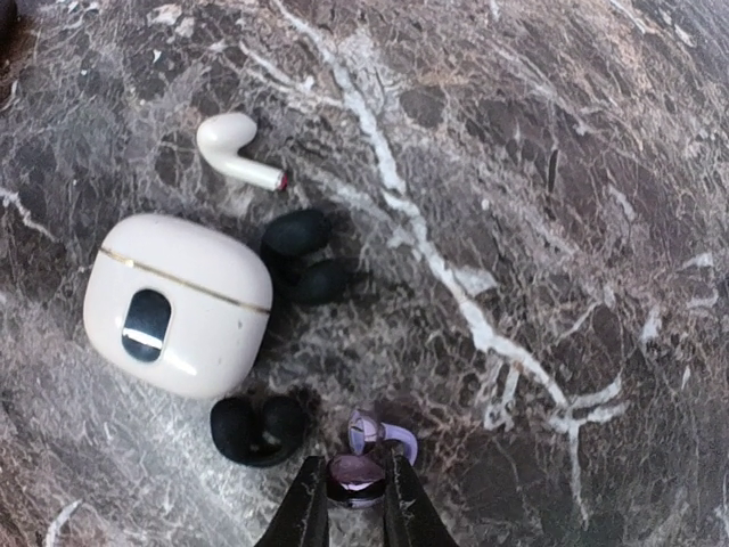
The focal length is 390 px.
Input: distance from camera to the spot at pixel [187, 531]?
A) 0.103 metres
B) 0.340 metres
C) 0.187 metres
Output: A
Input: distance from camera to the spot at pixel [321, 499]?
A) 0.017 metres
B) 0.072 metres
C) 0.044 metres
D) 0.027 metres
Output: B
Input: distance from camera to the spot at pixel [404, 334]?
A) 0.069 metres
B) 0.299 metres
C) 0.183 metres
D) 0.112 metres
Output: D
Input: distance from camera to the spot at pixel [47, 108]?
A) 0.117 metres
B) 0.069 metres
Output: A
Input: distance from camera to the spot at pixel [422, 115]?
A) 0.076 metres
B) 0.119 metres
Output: B
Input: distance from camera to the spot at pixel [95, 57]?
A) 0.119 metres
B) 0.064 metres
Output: A
